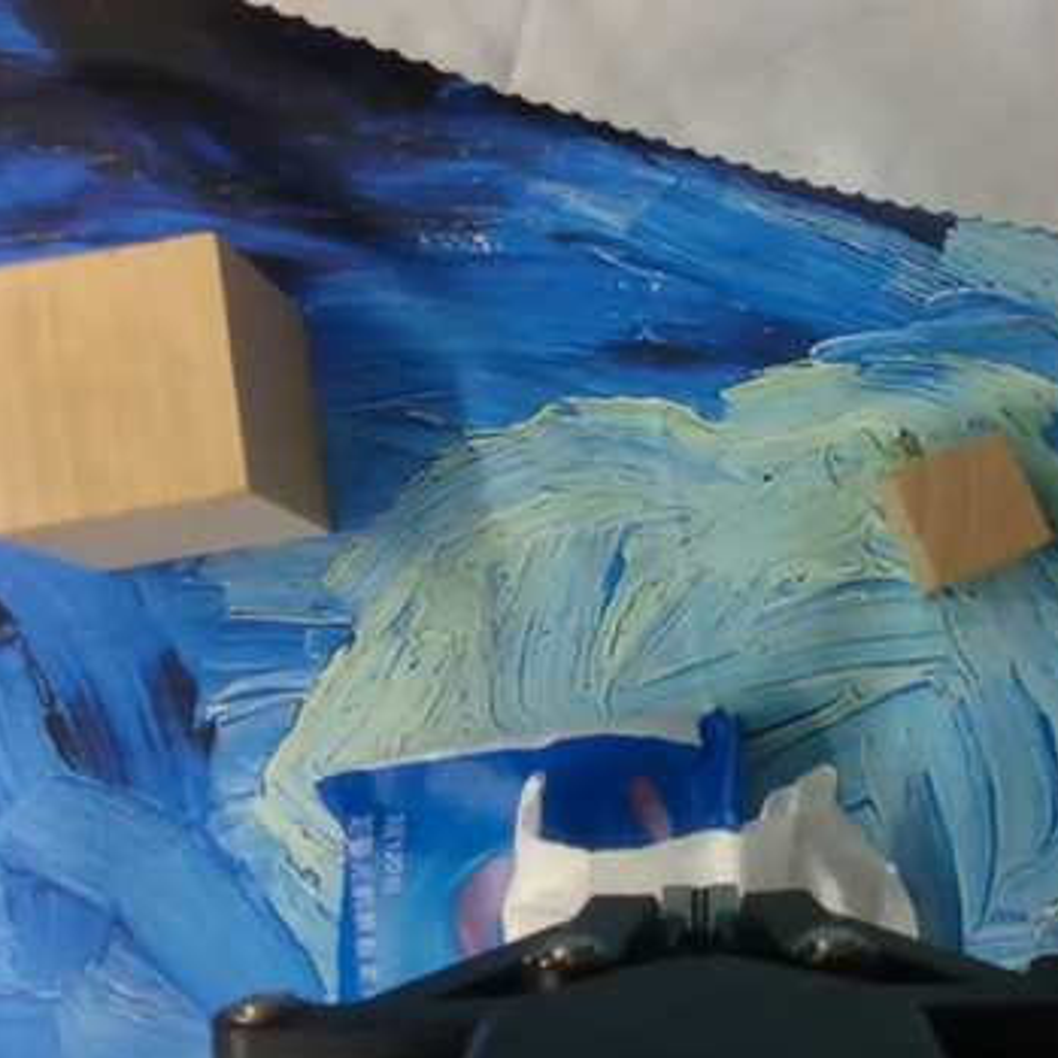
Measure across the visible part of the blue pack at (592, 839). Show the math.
Actual size ≈ 8.5 cm
Opposite edges: (347, 886), (743, 811)
Apparent size = √((743 - 347)² + (886 - 811)²) = 403 px
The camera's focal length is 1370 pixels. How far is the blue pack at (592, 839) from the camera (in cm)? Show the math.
Depth = focal length · actual size / apparent size = 1370 · 8.5 / 403 = 28.9 cm
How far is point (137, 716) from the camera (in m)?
0.337
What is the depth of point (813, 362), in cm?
35.2
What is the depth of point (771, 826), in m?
0.281
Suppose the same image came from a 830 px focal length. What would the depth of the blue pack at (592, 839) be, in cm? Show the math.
Depth = focal length · actual size / apparent size = 830 · 8.5 / 403 = 17.5 cm
